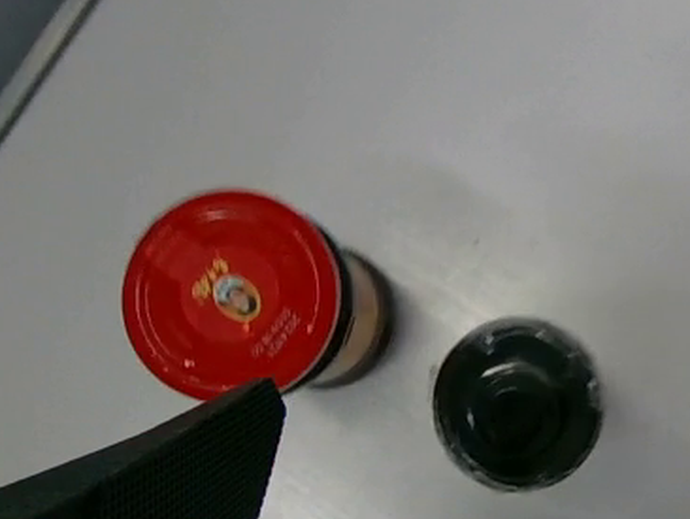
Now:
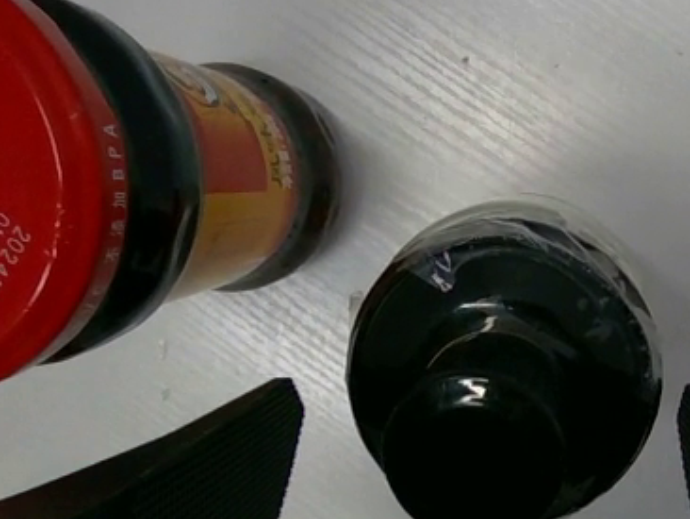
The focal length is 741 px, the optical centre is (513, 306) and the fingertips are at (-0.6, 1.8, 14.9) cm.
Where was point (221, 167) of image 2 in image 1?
[363, 299]
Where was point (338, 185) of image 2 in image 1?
[394, 321]
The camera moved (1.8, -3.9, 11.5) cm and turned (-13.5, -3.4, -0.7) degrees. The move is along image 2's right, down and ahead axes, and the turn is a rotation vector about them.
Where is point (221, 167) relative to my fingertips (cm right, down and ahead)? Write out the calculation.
Same point in image 1: (363, 299)
Lens distortion: small
With the camera's turn undone = (363, 299) rotated by (13.5, 3.4, 0.7) degrees = (406, 120)
Disparity in x = 406 - 221 = 185 px
Pixels from centre = 406 - 513 = -107 px
Depth = (focal length * move right - pixels from centre * move ahead) / disparity = (741 * 1.8 - (-107) * 11.5) / 185 = (1333.8 - (-1230.5)) / 185 = 2564.3 / 185 = 13.9 cm
Right of the camera = (x - centre x) * depth / focal length = (221 - 513) * 13.9 / 741 = -5.5 cm
Down from the camera = (y - centre y) * depth / focal length = (167 - 306) * 13.9 / 741 = -2.6 cm
Offset = (right, down, depth) - fingertips = (-5.5, -2.6, 13.9) - (-0.6, 1.8, 14.9) = (-4.9, -4.4, -1.0) cm
Between the fingers? no
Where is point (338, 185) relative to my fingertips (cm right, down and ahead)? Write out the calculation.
Same point in image 1: (394, 321)
Lens distortion: small
With the camera's turn undone = (394, 321) rotated by (13.5, 3.4, 0.7) degrees = (438, 143)
Disparity in x = 438 - 338 = 100 px
Pixels from centre = 438 - 513 = -75 px
Depth = (focal length * move right - pixels from centre * move ahead) / disparity = (741 * 1.8 - (-75) * 11.5) / 100 = (1333.8 - (-862.5)) / 100 = 2196.3 / 100 = 22.0 cm
Right of the camera = (x - centre x) * depth / focal length = (338 - 513) * 22.0 / 741 = -5.2 cm
Down from the camera = (y - centre y) * depth / focal length = (185 - 306) * 22.0 / 741 = -3.6 cm
Offset = (right, down, depth) - fingertips = (-5.2, -3.6, 22.0) - (-0.6, 1.8, 14.9) = (-4.6, -5.4, 7.1) cm
Between the fingers? no
